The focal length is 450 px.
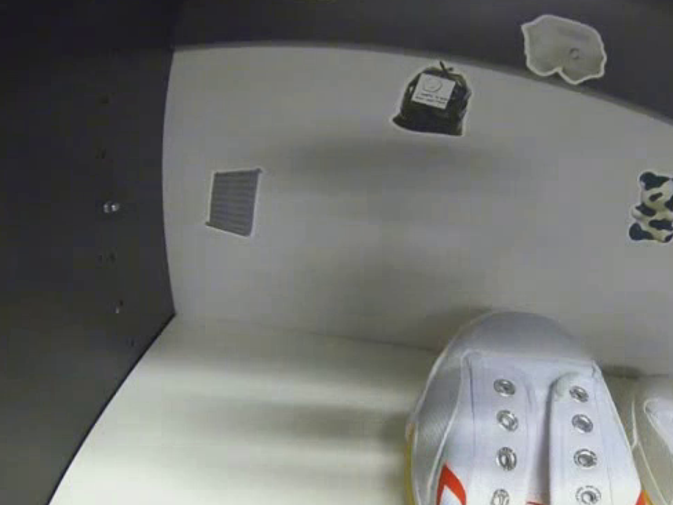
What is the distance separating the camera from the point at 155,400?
241 millimetres

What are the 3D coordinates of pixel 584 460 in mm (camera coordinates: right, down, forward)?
(103, 97, 144)

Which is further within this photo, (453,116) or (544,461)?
(453,116)

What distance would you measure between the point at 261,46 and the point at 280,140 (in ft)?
0.22

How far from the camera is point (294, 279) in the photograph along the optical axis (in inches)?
11.97

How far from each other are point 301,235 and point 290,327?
0.277 feet

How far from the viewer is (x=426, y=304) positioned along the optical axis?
0.30 meters

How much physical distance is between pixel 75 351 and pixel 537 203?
0.28 m

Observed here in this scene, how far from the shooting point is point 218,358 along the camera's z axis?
0.938 ft

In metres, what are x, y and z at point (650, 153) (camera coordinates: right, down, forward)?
(0.184, -0.083, 0.220)

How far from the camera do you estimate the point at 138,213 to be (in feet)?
0.83

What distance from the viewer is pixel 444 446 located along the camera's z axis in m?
0.15

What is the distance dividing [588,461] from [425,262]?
175mm

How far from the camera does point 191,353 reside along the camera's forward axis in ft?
0.94

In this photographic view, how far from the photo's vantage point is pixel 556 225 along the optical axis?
0.26 m

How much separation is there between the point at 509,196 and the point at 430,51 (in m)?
0.11

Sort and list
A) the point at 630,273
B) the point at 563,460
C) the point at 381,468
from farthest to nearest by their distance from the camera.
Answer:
the point at 630,273 > the point at 381,468 > the point at 563,460

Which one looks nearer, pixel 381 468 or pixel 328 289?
pixel 381 468

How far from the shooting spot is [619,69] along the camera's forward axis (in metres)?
0.20

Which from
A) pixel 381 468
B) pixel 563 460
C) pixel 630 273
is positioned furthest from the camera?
pixel 630 273

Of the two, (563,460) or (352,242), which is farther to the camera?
(352,242)

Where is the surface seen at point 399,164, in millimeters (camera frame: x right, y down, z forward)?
(34, -59, 256)

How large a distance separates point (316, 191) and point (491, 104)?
11.7cm
